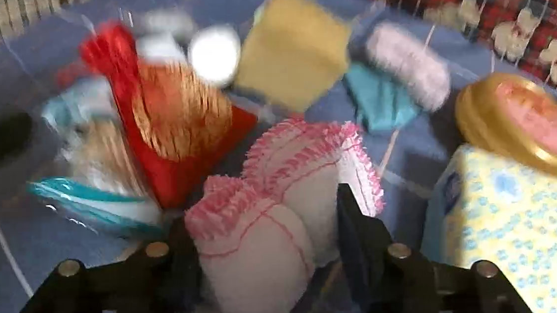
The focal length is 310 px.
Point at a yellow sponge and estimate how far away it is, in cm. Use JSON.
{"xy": [292, 54], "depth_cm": 17.7}
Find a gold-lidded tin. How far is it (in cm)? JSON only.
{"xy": [521, 119], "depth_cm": 15.4}
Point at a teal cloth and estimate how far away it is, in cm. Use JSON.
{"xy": [382, 99], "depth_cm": 21.0}
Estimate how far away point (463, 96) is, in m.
0.192
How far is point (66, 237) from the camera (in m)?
0.130
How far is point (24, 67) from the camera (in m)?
0.236
